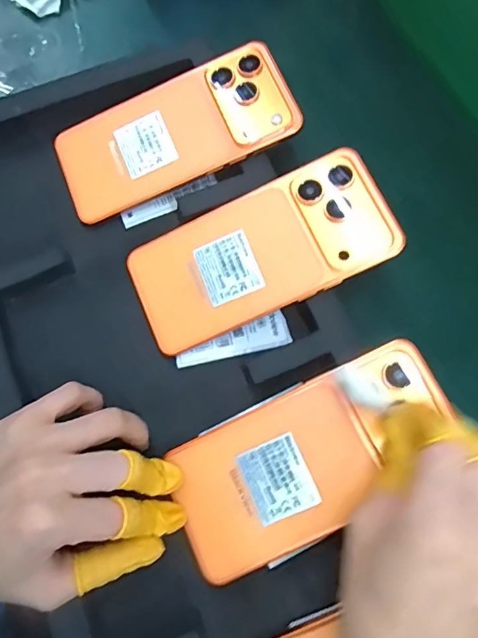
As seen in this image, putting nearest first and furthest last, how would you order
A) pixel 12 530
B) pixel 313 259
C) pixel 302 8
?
pixel 12 530 < pixel 313 259 < pixel 302 8

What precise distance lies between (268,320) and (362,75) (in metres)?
0.24

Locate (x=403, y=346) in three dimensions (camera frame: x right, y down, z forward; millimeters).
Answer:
(93, 15, 290)

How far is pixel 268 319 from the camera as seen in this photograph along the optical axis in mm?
331

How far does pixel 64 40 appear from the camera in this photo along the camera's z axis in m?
0.37

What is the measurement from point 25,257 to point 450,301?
1.001 feet

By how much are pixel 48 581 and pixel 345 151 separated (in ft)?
0.95

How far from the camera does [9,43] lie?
0.37 metres

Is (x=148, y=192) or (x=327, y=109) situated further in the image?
(x=327, y=109)

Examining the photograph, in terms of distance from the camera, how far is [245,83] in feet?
1.06

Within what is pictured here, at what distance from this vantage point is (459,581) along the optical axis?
0.708 feet

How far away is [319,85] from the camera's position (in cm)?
41.7

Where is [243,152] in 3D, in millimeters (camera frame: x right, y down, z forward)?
(3, -111, 321)

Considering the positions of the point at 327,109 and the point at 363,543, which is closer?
the point at 363,543

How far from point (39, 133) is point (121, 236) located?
0.320 feet

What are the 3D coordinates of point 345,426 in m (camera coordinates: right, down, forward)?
(0.060, 0.059, 0.290)

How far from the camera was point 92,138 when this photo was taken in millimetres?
335

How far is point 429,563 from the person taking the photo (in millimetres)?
215

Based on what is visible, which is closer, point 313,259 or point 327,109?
point 313,259

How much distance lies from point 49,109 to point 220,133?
0.13m

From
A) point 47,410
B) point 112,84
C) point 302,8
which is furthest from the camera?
point 302,8

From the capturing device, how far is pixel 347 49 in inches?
16.19

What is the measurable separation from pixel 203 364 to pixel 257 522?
0.316ft
